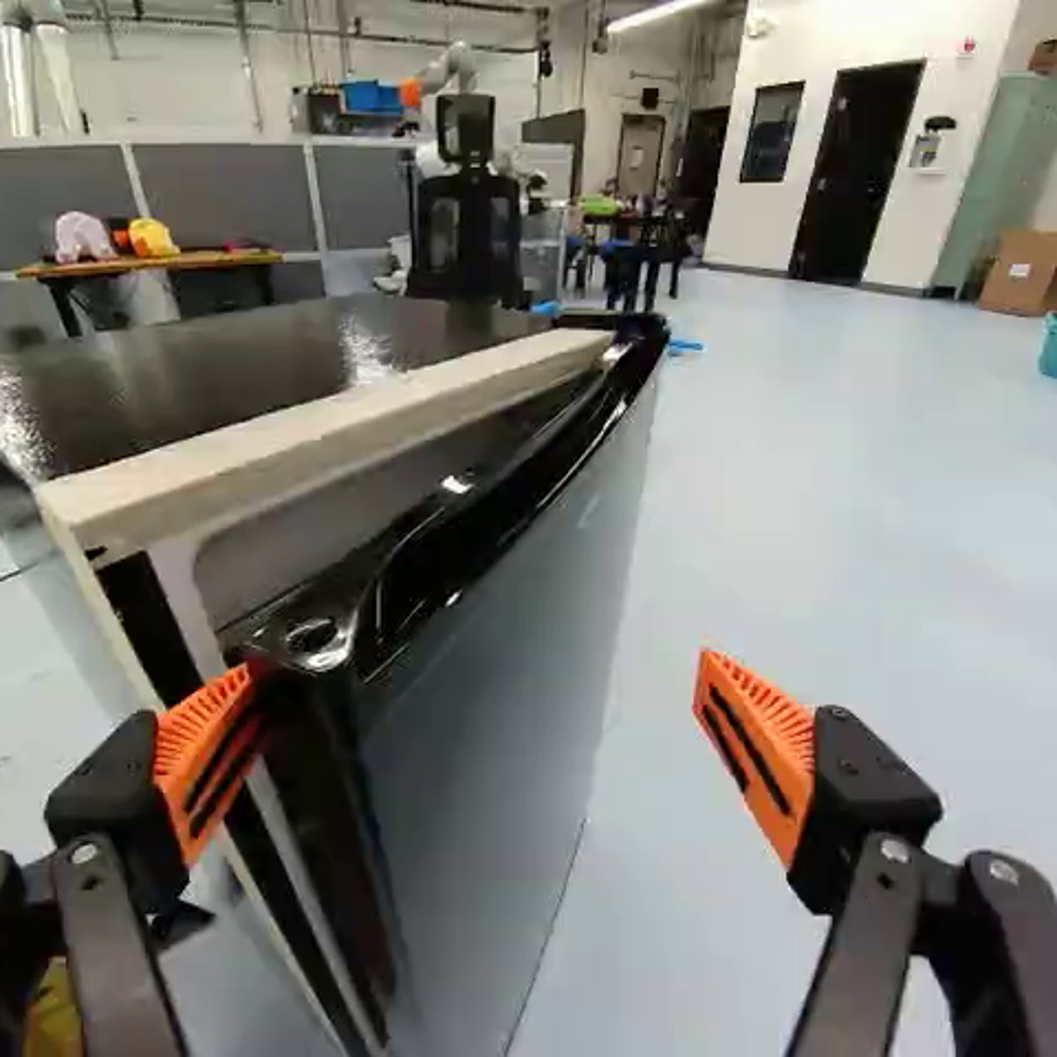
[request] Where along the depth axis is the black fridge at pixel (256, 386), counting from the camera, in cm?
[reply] 30.3 cm.
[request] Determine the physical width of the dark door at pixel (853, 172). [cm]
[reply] roughly 83.5 cm
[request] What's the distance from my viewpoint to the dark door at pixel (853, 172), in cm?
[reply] Depth: 534.4 cm.
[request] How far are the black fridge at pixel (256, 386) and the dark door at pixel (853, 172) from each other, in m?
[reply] About 7.487 m apart.
